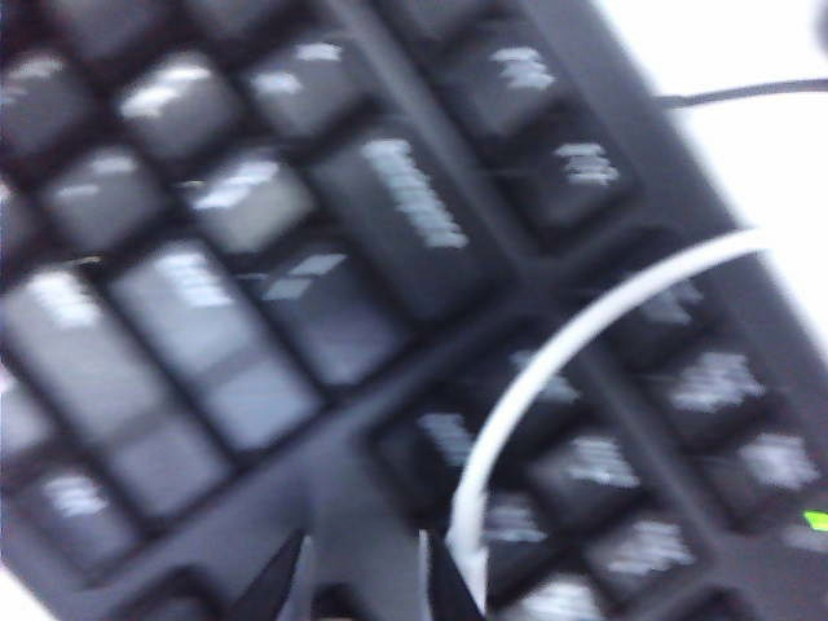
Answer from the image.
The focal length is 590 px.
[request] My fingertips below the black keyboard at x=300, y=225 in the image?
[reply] Yes
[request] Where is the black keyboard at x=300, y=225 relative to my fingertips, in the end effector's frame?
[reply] 1.2 cm left; 4.1 cm up; 3.0 cm forward
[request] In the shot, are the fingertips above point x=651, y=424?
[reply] No
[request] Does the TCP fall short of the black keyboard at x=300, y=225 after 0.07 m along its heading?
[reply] No
